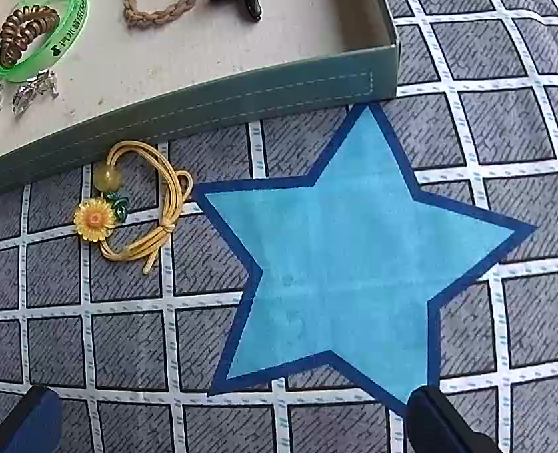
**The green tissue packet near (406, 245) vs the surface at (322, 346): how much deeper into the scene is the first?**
Not found

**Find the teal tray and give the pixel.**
(217, 112)

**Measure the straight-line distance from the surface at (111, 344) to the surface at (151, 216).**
5.9cm

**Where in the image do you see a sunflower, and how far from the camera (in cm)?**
(137, 212), 17.4cm

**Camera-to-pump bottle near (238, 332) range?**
No pump bottle in this image

